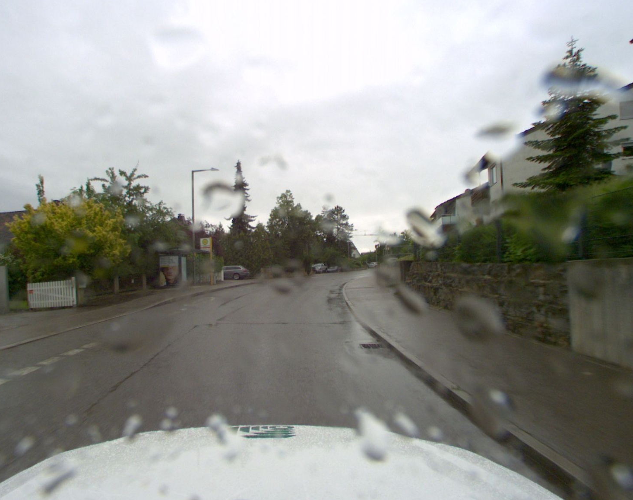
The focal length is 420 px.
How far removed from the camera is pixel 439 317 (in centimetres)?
1121

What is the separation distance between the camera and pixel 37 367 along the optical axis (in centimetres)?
569

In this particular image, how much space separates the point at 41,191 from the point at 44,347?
40.0 ft

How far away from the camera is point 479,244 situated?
12.2 m

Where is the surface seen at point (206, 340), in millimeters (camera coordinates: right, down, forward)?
(-2336, 1853, 8332)

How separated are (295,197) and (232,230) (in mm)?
11993

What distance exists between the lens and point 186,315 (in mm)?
12584

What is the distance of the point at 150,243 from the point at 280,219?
3327 centimetres

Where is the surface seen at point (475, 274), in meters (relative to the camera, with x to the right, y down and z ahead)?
(3.89, 0.64, 11.36)

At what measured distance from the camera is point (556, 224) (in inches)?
342

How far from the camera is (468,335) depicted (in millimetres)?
8622

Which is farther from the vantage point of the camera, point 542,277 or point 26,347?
point 542,277

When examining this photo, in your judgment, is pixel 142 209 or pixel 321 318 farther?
pixel 142 209

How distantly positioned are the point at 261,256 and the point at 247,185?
42.0 feet

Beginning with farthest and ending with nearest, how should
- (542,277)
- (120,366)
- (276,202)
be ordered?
(276,202) → (542,277) → (120,366)

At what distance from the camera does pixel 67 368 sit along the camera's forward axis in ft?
19.1

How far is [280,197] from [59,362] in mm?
51693

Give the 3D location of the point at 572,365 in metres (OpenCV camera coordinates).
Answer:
(3.42, 1.58, 6.30)

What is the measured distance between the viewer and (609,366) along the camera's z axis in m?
6.23

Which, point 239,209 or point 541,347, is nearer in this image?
point 541,347

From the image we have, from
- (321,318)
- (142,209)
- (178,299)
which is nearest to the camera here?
(321,318)

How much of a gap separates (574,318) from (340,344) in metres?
3.77

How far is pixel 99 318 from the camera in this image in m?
11.3
